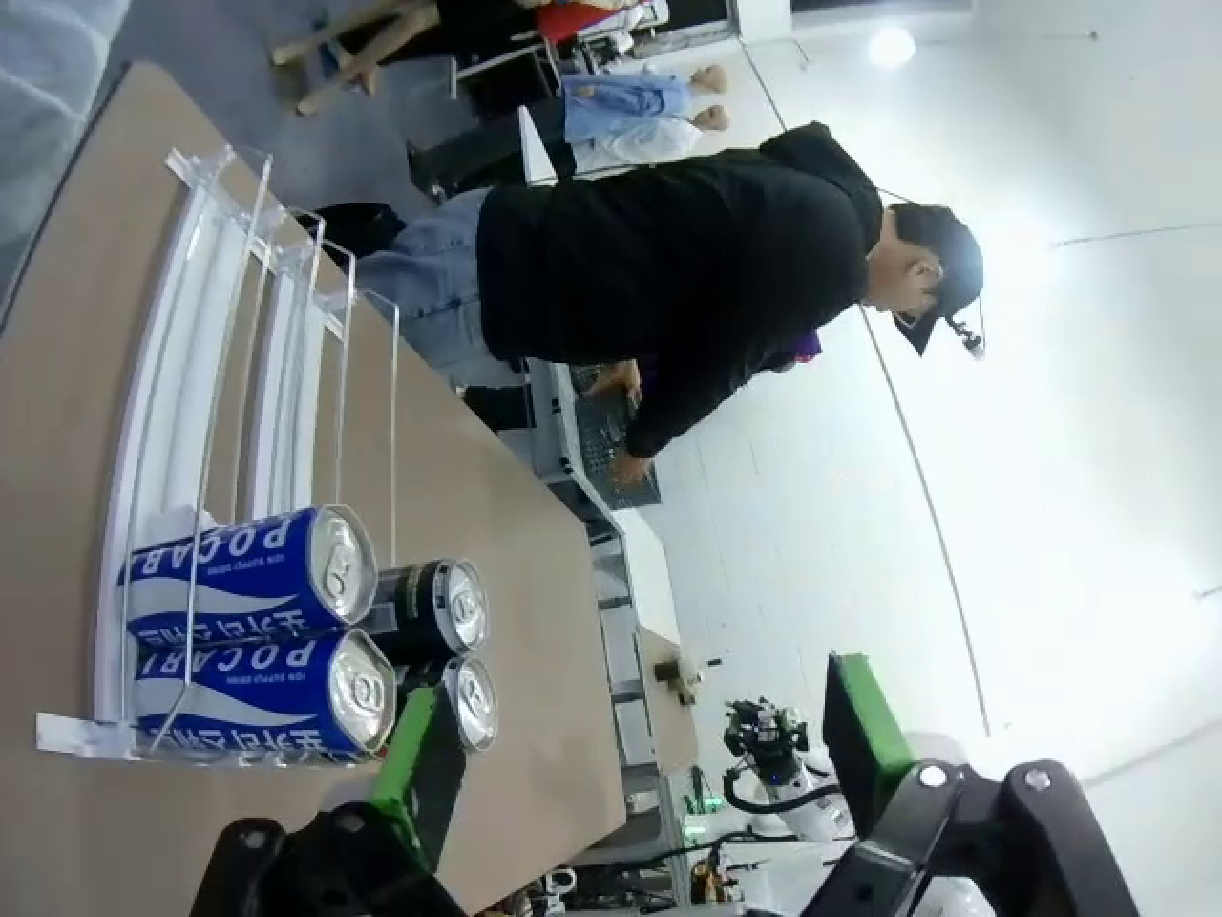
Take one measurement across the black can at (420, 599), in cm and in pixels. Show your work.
Actual size ≈ 5.1 cm
Endpoints: (413, 567), (433, 658)
Apparent size = √((433 − 413)² + (658 − 567)²) = 93 px
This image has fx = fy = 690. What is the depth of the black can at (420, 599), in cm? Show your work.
Distance from the camera = focal length × actual size ÷ apparent size = 690 × 5.1 ÷ 93 = 37.8 cm
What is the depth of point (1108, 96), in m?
4.140
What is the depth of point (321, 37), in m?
2.082
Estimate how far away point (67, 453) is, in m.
0.267
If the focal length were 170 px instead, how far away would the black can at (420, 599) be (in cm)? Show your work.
Distance from the camera = focal length × actual size ÷ apparent size = 170 × 5.1 ÷ 93 = 9.3 cm
